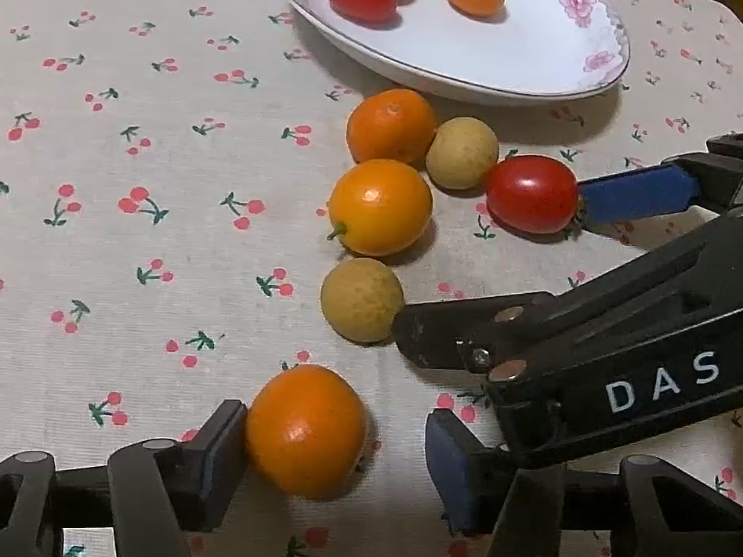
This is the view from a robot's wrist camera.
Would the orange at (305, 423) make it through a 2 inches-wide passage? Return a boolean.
True
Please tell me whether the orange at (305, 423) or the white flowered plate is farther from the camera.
white flowered plate
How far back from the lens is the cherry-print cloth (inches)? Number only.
7.6
